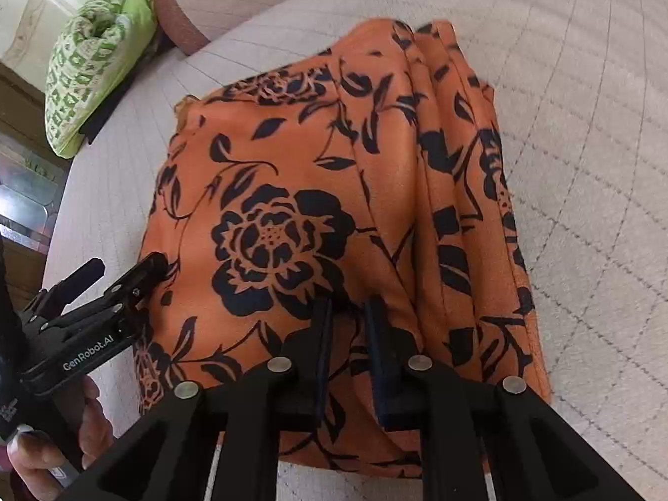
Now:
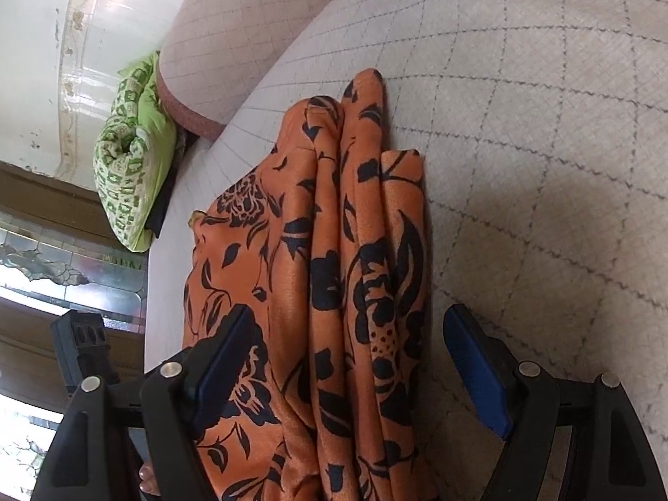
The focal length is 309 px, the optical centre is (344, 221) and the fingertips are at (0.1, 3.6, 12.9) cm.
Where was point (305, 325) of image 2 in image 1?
[415, 188]
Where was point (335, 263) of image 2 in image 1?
[444, 140]
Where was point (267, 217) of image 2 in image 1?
[336, 97]
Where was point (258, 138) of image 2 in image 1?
[276, 49]
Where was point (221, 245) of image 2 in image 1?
[248, 119]
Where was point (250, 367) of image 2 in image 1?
[314, 240]
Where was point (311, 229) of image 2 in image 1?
[417, 110]
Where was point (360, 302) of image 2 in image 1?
[486, 168]
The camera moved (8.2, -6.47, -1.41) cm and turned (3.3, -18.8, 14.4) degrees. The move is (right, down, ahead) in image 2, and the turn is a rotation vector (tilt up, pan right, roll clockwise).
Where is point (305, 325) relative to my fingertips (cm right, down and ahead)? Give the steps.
In image 1: (415, 188)
Lens distortion: small
Corrected for the turn = (415, 188) rotated by (-3.3, 18.8, -14.4) degrees = (523, 170)
Shift in x = 523 − 305 = 218 px
Pixels from centre = 523 − 344 = 179 px
Depth = (focal length × move right − pixels from centre × move ahead) / shift = (309 × 8.2 − 179 × (-1.41)) / 218 = (2533.8 − (-252.39)) / 218 = 2786.19 / 218 = 12.8 cm
Right of the camera ≈ -1.7 cm
Down from the camera ≈ 4.5 cm
Offset = (right, down, depth) − fingertips = (-1.7, 4.5, 12.8) − (0.1, 3.6, 12.9) = (-1.8, 0.9, -0.1) cm
If I closed now, would that point be between the fingertips? yes
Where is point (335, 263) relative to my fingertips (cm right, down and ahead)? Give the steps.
In image 1: (444, 140)
Lens distortion: small
Corrected for the turn = (444, 140) rotated by (-3.3, 18.8, -14.4) degrees = (543, 107)
Shift in x = 543 − 335 = 208 px
Pixels from centre = 543 − 344 = 199 px
Depth = (focal length × move right − pixels from centre × move ahead) / shift = (309 × 8.2 − 199 × (-1.41)) / 208 = (2533.8 − (-280.59)) / 208 = 2814.39 / 208 = 13.5 cm
Right of the camera = (x − centre x) × depth / focal length = (335 − 344) × 13.5 / 309 = -0.4 cm
Down from the camera = (y − centre y) × depth / focal length = (263 − 221) × 13.5 / 309 = 1.8 cm
Offset = (right, down, depth) − fingertips = (-0.4, 1.8, 13.5) − (0.1, 3.6, 12.9) = (-0.5, -1.8, 0.6) cm
If I closed now, would that point be between the fingertips? maybe
